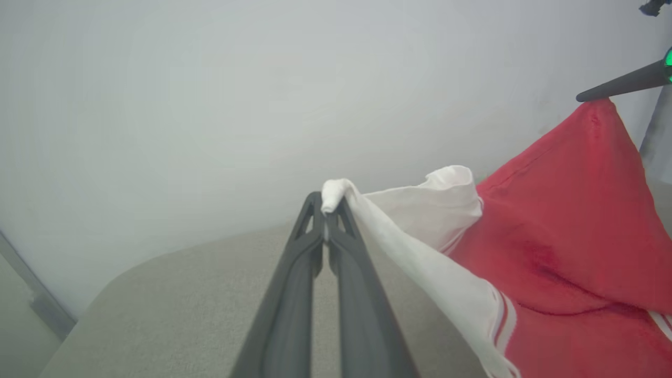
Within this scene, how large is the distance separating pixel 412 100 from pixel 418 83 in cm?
3.9

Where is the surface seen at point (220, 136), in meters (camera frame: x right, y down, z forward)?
(-0.257, -0.097, 0.573)

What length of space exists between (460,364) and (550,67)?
31.67 inches

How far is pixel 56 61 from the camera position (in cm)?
45.7

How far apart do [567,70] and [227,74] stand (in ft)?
2.93

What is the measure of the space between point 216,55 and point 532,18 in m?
0.76

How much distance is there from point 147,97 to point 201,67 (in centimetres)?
12.8

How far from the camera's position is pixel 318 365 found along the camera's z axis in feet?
0.84

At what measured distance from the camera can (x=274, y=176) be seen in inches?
24.92

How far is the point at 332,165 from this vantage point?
0.65 meters

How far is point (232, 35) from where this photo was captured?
50.4cm

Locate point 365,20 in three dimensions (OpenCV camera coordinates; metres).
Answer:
(0.065, -0.342, 0.543)

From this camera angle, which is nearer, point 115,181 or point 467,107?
point 115,181

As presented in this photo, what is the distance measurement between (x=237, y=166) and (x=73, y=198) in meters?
0.38

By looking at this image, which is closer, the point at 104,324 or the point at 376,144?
the point at 104,324

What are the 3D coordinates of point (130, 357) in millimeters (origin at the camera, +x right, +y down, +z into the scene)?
(-247, 216, 295)

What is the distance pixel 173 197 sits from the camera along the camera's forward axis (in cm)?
60.8

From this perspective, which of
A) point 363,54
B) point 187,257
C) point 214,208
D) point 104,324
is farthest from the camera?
point 214,208

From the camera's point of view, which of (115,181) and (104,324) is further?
(115,181)

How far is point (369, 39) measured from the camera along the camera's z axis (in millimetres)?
558

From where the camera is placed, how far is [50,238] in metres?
0.59

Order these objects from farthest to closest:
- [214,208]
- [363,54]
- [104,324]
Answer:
1. [214,208]
2. [363,54]
3. [104,324]

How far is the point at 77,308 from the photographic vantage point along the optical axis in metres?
0.68
